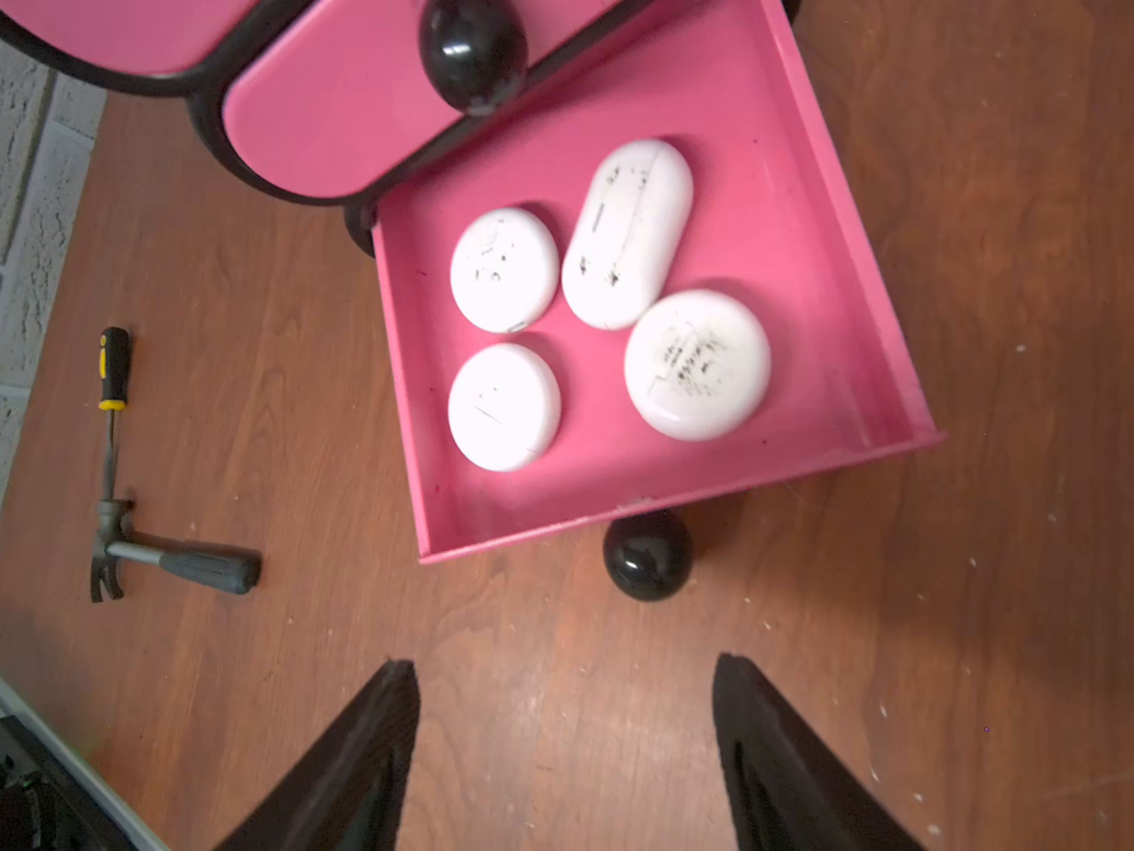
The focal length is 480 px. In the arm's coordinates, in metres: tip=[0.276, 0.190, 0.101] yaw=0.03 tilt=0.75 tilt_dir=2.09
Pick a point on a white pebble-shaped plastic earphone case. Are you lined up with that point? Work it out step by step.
White pebble-shaped plastic earphone case: pixel (636, 208)
Going straight down, the gripper lands at: (675, 609)
Offset right in the image ≈ -0.002 m
Offset up in the image ≈ 0.134 m
Image right, in the arm's axes = (cos(yaw), sin(yaw)) = (cos(0.03), sin(0.03)) = (1.000, 0.030)
Image up, in the arm's axes = (-sin(yaw), cos(yaw)) = (-0.030, 1.000)
Move = offset right × image right + offset up × image up = -0.002 × (1.000, 0.030) + 0.134 × (-0.030, 1.000) = (-0.006, 0.134) m
Target = tip + move = (0.276, 0.190) + (-0.006, 0.134) = (0.270, 0.324) m
Length of the move = √((-0.006)² + 0.134²) = 0.134 m
Lined up (within 0.02 m)? 0.134 ≥ 0.02, so no
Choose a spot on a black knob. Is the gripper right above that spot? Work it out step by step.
Black knob: pixel (471, 37)
Going straight down, the gripper lands at: (675, 609)
Offset right in the image ≈ -0.029 m
Offset up in the image ≈ 0.149 m
Image right, in the arm's axes = (cos(yaw), sin(yaw)) = (cos(0.03), sin(0.03)) = (1.000, 0.030)
Image up, in the arm's axes = (-sin(yaw), cos(yaw)) = (-0.030, 1.000)
Move = offset right × image right + offset up × image up = -0.029 × (1.000, 0.030) + 0.149 × (-0.030, 1.000) = (-0.033, 0.148) m
Target = tip + move = (0.276, 0.190) + (-0.033, 0.148) = (0.243, 0.338) m
Length of the move = √((-0.033)² + 0.148²) = 0.152 m
Lined up (within 0.02 m)? 0.152 ≥ 0.02, so no
